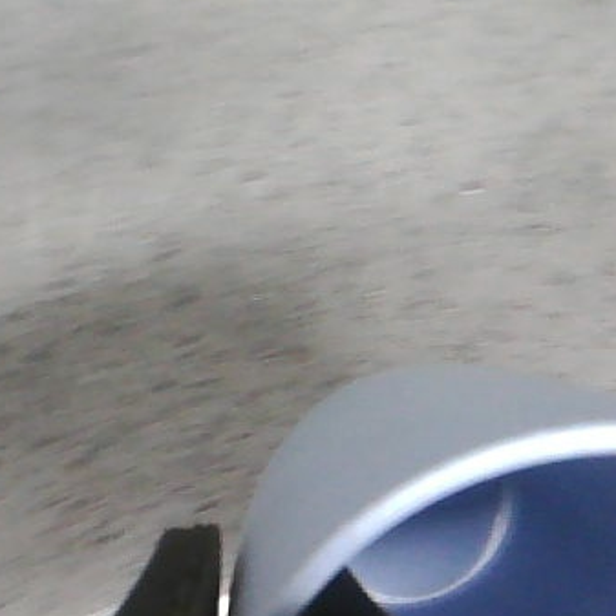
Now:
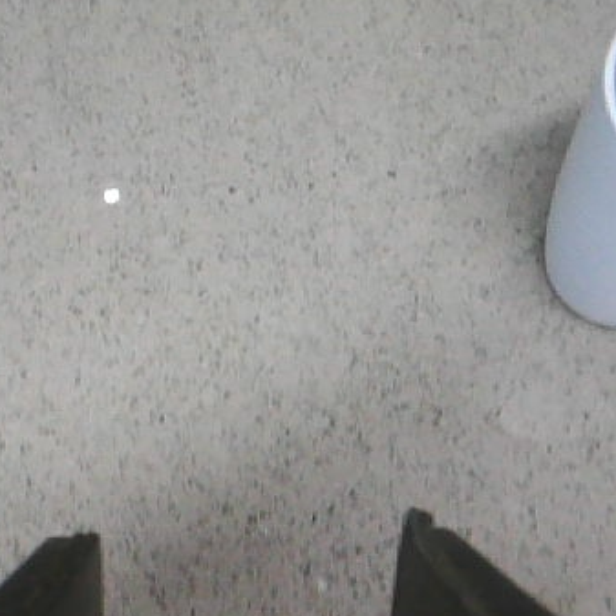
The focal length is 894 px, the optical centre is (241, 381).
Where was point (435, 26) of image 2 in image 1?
out of view
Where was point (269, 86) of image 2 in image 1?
[313, 12]
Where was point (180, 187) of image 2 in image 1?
[170, 160]
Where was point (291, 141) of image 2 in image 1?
[337, 112]
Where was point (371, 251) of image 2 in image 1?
[427, 305]
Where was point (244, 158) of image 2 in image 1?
[267, 127]
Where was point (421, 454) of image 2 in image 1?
hidden
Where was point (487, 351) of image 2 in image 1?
hidden
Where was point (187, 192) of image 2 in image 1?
[180, 171]
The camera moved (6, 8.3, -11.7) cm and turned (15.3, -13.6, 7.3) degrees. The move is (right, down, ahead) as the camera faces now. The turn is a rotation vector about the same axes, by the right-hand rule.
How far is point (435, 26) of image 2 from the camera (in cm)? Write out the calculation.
In image 1: out of view, so can't triangulate
Depth ~ 38.2 cm
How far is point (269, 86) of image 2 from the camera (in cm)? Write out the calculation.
In image 1: (313, 12)
Lens distortion: small
With the camera's turn undone = (313, 12) rotated by (-15.3, 13.6, -7.3) degrees = (490, 241)
Parallax in x = 490 - 269 = 221 px
Pixels from centre = 490 - 241 = 249 px
Depth = (focal length * move right - pixels from centre * move ahead) / parallax = (894 * 6 - 249 * (-11.7)) / 221 = (5364 - (-2913.3)) / 221 = 8277.3 / 221 = 37.5 cm
